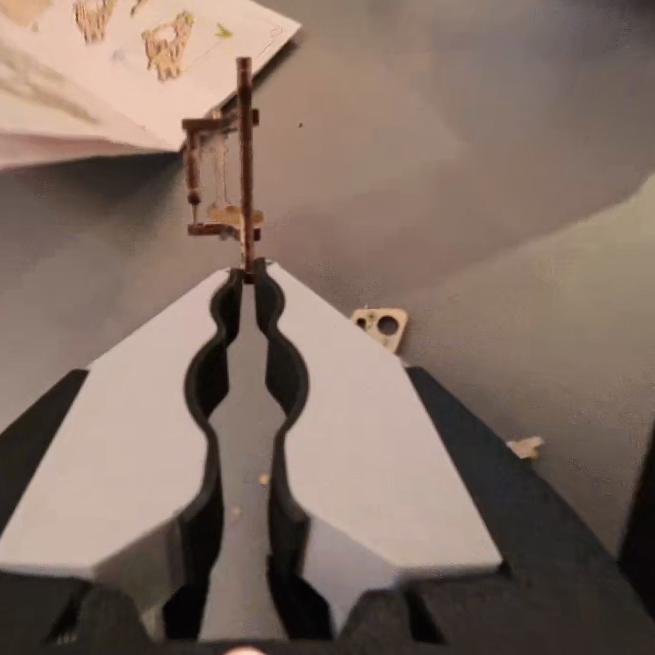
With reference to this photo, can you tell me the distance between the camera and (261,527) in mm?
176

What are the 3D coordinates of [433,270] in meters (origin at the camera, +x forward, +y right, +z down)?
(0.214, 0.039, -0.023)

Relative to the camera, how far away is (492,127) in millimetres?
239

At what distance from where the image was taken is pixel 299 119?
0.235m

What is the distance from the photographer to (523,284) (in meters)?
0.214

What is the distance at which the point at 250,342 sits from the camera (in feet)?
0.651

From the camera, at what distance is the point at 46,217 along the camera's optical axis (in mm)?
211

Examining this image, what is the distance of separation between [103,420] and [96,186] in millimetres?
172

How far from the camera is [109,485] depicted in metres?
0.069

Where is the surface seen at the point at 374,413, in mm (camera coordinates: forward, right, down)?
(88, 7, 14)

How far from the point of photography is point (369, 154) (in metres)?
0.231

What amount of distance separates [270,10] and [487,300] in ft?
0.565

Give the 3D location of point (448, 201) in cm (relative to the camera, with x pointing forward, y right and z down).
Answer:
(22.5, 4.7, -5.2)

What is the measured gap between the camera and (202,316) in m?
0.106
